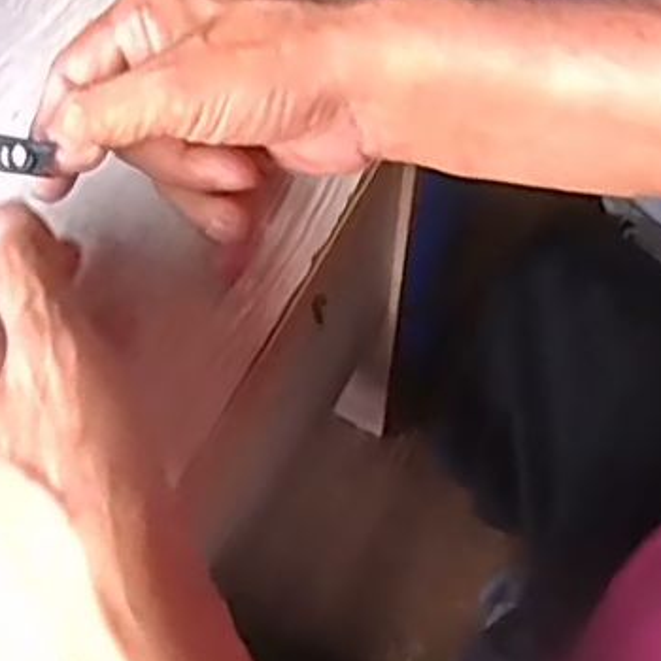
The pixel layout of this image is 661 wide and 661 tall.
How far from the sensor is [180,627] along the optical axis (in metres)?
0.297

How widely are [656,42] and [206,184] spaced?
0.509ft

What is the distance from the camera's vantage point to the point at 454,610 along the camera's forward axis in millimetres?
1174

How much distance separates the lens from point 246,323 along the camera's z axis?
40.2 centimetres

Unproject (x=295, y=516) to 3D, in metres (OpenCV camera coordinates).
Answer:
(-0.038, 0.195, 1.150)

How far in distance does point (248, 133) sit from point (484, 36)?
0.081m

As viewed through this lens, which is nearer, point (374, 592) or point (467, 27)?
point (467, 27)

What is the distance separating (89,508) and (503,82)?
181 millimetres

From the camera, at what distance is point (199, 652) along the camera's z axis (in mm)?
301

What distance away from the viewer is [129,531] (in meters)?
0.294

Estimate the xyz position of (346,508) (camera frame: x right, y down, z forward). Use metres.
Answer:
(0.016, 0.191, 1.179)

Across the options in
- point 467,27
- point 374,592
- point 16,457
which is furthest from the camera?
point 374,592

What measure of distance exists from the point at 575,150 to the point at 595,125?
1.2 cm

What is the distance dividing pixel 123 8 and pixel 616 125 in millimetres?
168

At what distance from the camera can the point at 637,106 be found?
1.112 ft

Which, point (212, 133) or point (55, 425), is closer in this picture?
point (55, 425)

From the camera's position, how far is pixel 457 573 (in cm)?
119.7

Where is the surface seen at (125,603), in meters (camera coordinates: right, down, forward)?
(-0.055, 0.072, 0.289)

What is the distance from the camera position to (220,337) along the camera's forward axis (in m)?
0.399

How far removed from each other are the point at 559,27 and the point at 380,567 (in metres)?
0.902

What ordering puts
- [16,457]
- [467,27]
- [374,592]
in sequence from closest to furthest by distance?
[16,457], [467,27], [374,592]

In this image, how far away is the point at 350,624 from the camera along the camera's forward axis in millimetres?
1121

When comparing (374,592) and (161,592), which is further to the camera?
(374,592)
